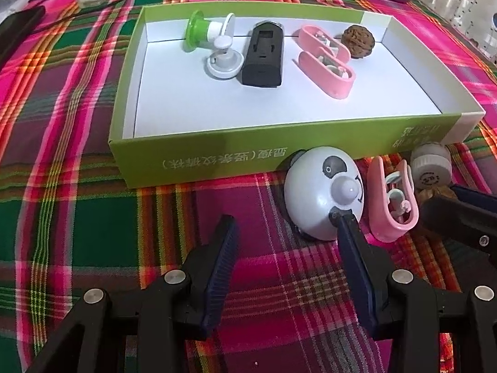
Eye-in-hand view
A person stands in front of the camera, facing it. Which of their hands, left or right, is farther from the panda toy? right
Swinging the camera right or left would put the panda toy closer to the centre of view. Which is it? right
